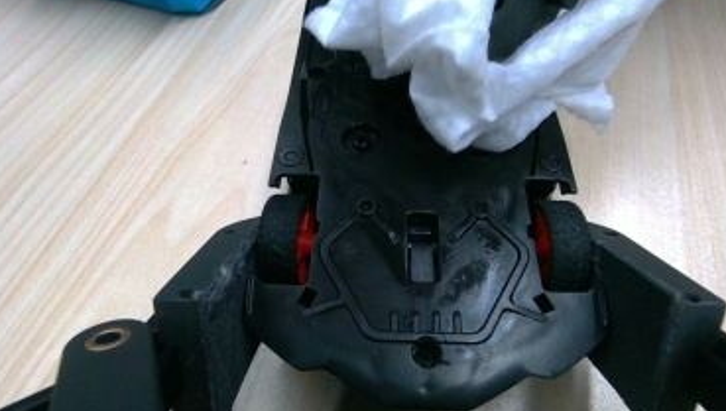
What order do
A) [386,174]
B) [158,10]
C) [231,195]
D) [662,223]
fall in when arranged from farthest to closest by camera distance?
[158,10], [231,195], [662,223], [386,174]

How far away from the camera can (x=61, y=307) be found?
125 mm

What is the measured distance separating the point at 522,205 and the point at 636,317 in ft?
0.09

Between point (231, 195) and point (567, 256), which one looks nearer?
point (567, 256)

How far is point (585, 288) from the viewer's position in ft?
0.25

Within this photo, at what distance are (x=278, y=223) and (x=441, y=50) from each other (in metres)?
0.04

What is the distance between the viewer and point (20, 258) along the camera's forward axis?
0.447ft

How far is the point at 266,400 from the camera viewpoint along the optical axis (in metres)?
0.10

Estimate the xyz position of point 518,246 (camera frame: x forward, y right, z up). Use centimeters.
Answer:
(7.6, 2.8, -0.7)

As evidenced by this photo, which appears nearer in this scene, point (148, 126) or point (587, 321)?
point (587, 321)

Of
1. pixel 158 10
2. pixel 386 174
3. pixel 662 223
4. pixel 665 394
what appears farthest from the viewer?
pixel 158 10

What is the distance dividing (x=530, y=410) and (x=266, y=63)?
15.1 cm

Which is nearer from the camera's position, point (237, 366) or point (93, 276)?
point (237, 366)

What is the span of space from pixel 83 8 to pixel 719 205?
0.896ft

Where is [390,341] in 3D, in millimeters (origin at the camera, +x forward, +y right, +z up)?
(68, 4, -22)

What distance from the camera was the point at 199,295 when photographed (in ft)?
0.20

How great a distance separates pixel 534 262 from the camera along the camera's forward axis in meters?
0.07

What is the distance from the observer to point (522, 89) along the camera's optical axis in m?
0.08

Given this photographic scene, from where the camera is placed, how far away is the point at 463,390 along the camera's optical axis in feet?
0.21

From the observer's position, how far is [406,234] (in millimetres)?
78

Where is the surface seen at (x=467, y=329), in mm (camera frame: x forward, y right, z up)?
(69, 17, -20)

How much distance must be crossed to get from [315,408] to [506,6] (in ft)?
0.32
